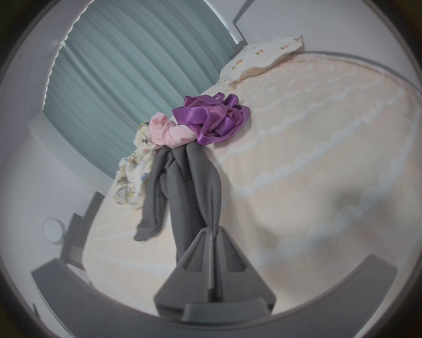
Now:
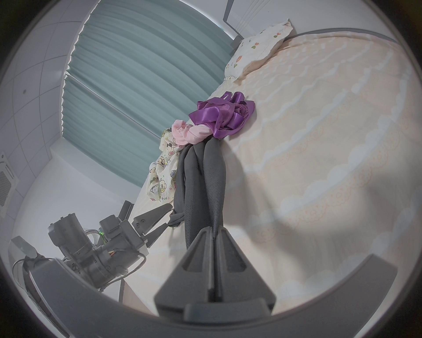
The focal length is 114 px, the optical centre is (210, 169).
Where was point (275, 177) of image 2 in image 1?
[271, 209]
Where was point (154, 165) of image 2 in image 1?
[125, 161]
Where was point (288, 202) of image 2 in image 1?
[286, 245]
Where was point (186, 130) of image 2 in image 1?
[166, 129]
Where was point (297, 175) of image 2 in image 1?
[300, 211]
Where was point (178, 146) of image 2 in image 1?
[154, 144]
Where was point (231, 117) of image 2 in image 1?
[221, 122]
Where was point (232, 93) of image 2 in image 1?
[225, 95]
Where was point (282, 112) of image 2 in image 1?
[283, 127]
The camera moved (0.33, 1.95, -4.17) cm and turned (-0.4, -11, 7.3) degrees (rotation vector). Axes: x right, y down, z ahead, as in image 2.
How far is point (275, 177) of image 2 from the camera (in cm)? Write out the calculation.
Same point in image 1: (271, 209)
Lens distortion: too large to triangulate
Depth by eye ≈ 13.0 cm
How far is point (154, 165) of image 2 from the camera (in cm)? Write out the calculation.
Same point in image 1: (125, 161)
Lens distortion: too large to triangulate
Depth by eye ≈ 38.0 cm
